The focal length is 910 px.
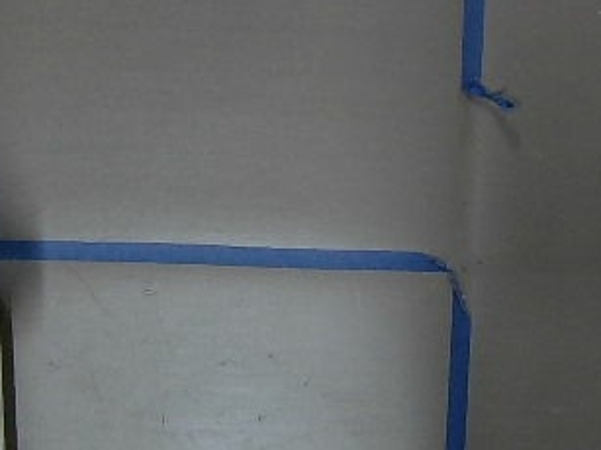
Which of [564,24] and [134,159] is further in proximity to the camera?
[134,159]

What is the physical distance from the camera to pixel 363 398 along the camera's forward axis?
45.8cm

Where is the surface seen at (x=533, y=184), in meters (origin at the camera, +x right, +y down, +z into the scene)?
(0.115, -0.020, 0.443)

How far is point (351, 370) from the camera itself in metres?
0.459

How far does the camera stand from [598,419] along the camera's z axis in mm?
444

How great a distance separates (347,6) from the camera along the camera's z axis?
451mm

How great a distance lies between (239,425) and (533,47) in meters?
0.240

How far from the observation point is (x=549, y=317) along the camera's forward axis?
44.5 cm

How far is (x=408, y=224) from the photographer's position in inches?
17.79

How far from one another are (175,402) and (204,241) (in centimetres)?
8.4

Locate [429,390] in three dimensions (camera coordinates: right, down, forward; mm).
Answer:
(65, 84, 454)

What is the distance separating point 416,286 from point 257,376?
93mm

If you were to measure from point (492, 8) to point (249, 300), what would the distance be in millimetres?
187

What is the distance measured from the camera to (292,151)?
45.8cm

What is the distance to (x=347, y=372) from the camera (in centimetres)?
45.9

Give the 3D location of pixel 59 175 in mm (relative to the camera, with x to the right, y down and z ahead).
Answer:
(-118, -24, 473)

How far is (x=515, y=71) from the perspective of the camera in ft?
1.452

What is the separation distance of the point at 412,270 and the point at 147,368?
0.144 metres

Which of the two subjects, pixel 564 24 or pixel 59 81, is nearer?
pixel 564 24

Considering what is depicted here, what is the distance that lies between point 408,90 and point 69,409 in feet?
0.777

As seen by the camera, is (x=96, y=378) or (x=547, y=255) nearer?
(x=547, y=255)
